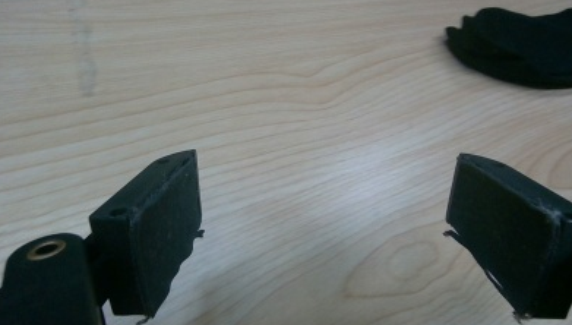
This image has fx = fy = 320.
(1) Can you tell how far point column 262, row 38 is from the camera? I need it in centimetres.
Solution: 21.8 centimetres
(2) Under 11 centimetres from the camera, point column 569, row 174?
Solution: no
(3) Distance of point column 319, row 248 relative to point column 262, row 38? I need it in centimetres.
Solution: 15.3 centimetres
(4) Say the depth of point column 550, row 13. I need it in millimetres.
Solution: 298 millimetres
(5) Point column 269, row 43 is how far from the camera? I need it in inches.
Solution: 8.5 inches
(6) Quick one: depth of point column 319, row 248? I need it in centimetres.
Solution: 12.6 centimetres
